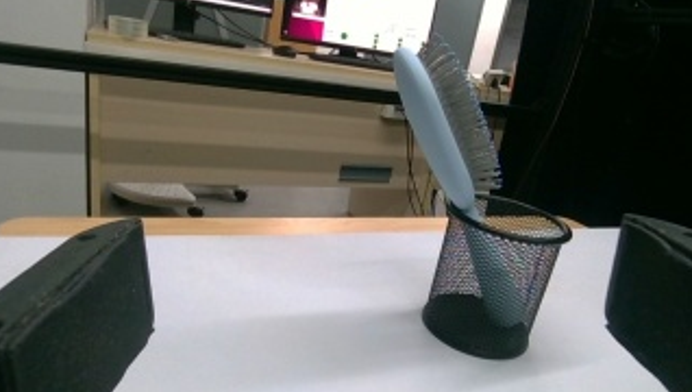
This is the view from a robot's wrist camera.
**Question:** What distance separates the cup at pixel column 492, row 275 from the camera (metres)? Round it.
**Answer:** 0.3 meters

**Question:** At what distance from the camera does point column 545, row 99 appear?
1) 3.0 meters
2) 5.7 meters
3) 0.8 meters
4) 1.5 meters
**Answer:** 4) 1.5 meters

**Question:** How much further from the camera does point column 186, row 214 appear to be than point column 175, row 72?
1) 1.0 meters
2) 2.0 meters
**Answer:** 1) 1.0 meters

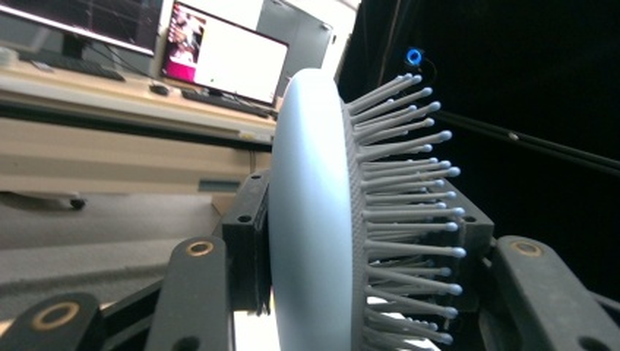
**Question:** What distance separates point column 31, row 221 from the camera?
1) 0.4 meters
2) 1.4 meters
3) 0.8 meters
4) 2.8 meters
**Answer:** 2) 1.4 meters

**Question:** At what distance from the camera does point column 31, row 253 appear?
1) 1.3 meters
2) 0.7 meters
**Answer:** 1) 1.3 meters

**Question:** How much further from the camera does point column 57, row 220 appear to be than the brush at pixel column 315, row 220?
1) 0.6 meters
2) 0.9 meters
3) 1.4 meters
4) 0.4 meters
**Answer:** 3) 1.4 meters

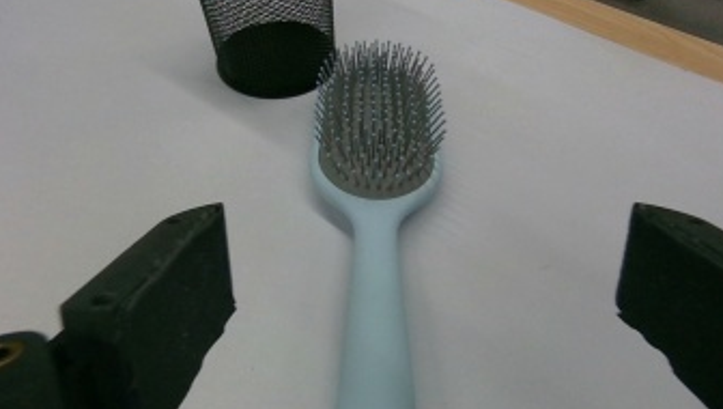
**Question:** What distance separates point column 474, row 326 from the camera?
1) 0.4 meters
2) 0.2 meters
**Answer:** 2) 0.2 meters

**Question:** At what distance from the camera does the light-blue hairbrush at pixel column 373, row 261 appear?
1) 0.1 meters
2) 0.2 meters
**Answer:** 2) 0.2 meters

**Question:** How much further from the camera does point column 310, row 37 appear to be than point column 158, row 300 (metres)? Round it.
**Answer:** 0.2 meters

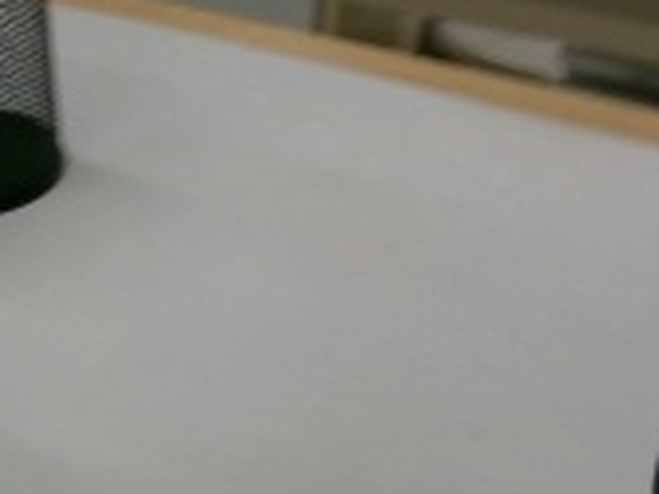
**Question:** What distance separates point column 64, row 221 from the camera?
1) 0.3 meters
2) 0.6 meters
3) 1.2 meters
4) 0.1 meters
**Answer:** 1) 0.3 meters

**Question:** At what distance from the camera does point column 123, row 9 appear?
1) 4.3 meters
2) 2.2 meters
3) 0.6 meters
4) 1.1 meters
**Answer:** 3) 0.6 meters

